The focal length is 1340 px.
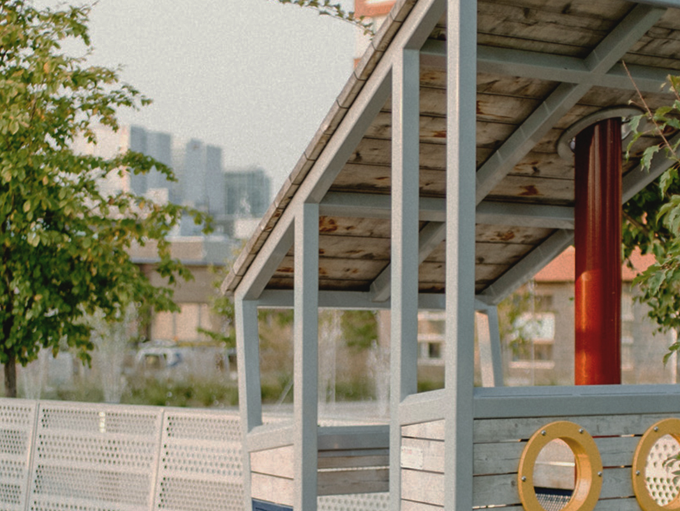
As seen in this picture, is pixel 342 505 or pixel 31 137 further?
pixel 31 137

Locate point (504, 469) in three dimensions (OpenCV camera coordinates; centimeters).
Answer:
(61, 79, 490)

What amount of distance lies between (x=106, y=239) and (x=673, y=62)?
9.85m

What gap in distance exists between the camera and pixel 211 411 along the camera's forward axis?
10.3m

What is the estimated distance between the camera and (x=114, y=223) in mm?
15306

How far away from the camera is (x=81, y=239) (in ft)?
48.0

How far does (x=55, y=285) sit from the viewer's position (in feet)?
47.8

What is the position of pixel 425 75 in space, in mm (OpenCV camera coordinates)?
(353, -731, 5608)

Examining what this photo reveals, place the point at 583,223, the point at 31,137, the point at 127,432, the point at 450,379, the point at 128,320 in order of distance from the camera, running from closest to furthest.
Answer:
the point at 450,379 < the point at 583,223 < the point at 127,432 < the point at 31,137 < the point at 128,320

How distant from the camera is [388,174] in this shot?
6.41 metres

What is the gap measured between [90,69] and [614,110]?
9.95 metres

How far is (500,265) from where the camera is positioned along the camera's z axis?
297 inches

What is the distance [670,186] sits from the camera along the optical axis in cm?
900

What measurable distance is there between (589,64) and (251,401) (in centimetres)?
225

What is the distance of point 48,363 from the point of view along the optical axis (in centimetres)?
3824

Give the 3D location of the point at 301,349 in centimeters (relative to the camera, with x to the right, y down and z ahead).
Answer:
(-18, 43, 608)

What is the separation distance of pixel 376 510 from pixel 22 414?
4321mm

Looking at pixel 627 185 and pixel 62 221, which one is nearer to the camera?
pixel 627 185

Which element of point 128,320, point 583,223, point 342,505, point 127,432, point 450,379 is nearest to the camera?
point 450,379

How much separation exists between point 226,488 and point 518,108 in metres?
4.94

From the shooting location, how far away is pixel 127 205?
52.3ft

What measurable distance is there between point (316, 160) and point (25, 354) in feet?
31.4

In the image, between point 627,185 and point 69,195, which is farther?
point 69,195
